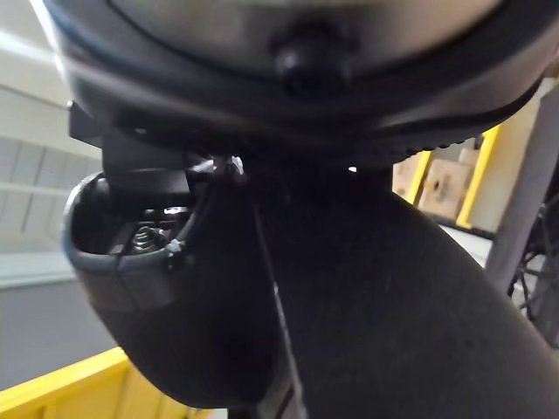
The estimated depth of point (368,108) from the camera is 5.7cm.
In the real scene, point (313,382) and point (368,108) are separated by 5.3cm, point to point.
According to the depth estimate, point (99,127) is 6.7cm from the camera.
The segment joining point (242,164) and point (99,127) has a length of 3.7cm.
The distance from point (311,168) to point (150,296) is 5.2cm.
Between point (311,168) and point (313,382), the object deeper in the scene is point (311,168).
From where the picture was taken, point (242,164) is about 7.6cm away.
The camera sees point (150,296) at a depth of 6.2cm.
